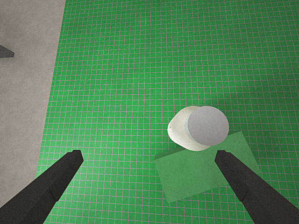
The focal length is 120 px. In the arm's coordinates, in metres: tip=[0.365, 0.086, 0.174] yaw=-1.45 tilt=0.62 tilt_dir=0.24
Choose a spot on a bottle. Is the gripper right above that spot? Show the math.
Bottle: at (198, 127)
Spot straight below the gripper: (154, 143)
Offset right in the image ≈ 0.038 m
Offset up in the image ≈ 0.021 m
Image right, in the arm's axes = (cos(yaw), sin(yaw)) = (cos(-1.45), sin(-1.45)) = (0.121, -0.993)
Image up, in the arm's axes = (-sin(yaw), cos(yaw)) = (0.993, 0.121)
Move = offset right * image right + offset up * image up = 0.038 * (0.121, -0.993) + 0.021 * (0.993, 0.121) = (0.025, -0.035) m
Goal = tip + move = (0.365, 0.086) + (0.025, -0.035) = (0.390, 0.051) m
Length of the move = sqrt(0.025^2 + (-0.035)^2) = 0.043 m
Lined up (within 0.02 m)? 0.043 >= 0.02, so no
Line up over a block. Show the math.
Block: at (199, 167)
Spot straight below the gripper: (154, 143)
Offset right in the image ≈ 0.057 m
Offset up in the image ≈ -0.025 m
Image right, in the arm's axes = (cos(yaw), sin(yaw)) = (cos(-1.45), sin(-1.45)) = (0.121, -0.993)
Image up, in the arm's axes = (-sin(yaw), cos(yaw)) = (0.993, 0.121)
Move = offset right * image right + offset up * image up = 0.057 * (0.121, -0.993) + (-0.025) * (0.993, 0.121) = (-0.018, -0.060) m
Goal = tip + move = (0.365, 0.086) + (-0.018, -0.060) = (0.347, 0.026) m
Length of the move = sqrt((-0.018)^2 + (-0.060)^2) = 0.063 m
Lined up already (within 0.02 m)? 0.063 >= 0.02, so no
